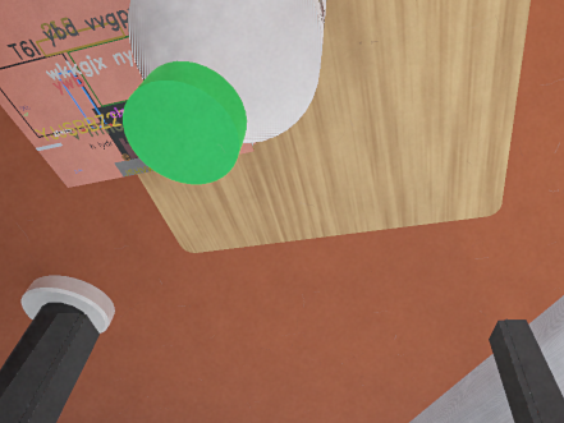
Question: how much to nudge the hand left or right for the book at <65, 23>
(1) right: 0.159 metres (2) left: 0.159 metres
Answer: 2

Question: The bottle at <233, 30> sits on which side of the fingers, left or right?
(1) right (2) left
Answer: 2

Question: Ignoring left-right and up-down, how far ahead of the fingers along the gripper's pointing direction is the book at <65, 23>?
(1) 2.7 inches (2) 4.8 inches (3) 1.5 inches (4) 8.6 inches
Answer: 4

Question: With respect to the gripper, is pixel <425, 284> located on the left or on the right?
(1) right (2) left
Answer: 1

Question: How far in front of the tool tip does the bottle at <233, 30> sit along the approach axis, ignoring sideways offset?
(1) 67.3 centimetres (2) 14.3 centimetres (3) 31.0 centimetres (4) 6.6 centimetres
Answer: 4

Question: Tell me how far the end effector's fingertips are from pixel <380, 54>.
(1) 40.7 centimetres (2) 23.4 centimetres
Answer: 2

